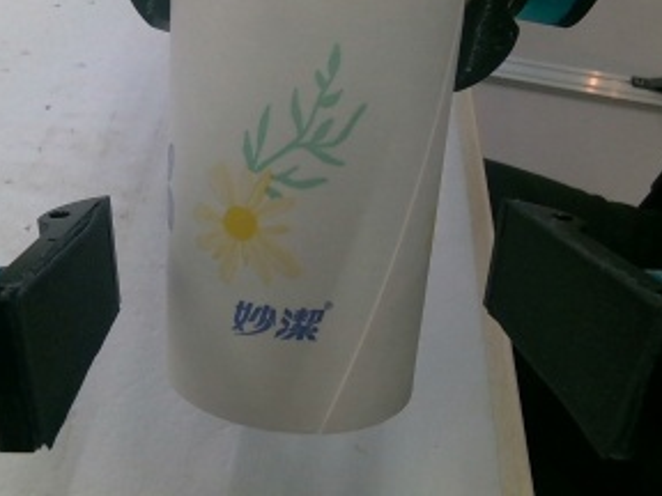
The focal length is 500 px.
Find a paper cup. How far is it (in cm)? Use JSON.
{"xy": [316, 26], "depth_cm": 7.6}
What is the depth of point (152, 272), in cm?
19.5
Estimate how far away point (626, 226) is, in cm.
32.8
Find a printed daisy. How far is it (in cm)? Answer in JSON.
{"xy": [237, 242], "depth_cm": 8.1}
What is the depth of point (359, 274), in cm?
8.2
